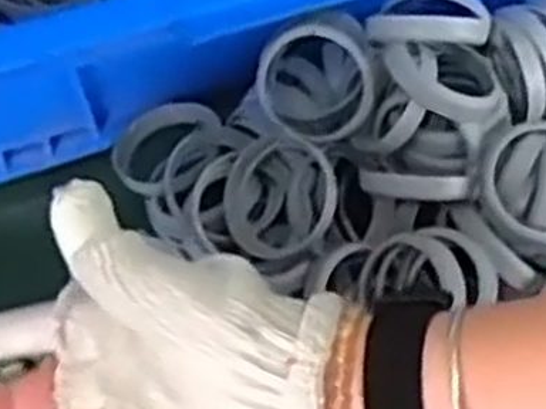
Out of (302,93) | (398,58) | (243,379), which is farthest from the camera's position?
(302,93)

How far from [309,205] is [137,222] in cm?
9.6

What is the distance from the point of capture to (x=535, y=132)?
19.38 inches

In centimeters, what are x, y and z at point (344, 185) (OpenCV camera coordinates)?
(3.7, -1.0, 54.5)

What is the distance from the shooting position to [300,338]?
0.365m

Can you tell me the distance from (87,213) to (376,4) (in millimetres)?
196

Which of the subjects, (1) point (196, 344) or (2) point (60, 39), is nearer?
(1) point (196, 344)

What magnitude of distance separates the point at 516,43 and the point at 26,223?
0.272m

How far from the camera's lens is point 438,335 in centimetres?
36.3

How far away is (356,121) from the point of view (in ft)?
1.718

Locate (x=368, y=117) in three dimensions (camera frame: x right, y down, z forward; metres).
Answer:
(0.047, -0.043, 0.522)

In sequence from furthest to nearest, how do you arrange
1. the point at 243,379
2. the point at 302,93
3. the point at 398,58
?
the point at 302,93 > the point at 398,58 > the point at 243,379

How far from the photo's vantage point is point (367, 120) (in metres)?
0.522

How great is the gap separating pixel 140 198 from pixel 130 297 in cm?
18.9

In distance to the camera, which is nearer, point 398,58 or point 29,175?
point 398,58

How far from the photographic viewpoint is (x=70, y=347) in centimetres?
42.9

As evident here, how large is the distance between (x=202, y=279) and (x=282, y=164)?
0.533ft

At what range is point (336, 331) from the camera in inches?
14.44

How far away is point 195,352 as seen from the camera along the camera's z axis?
1.216ft

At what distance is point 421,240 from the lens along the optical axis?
498mm

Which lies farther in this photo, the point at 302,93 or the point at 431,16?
the point at 302,93

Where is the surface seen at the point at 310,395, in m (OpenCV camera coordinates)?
(0.013, 0.063, 0.358)

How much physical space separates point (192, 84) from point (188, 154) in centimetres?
4.8
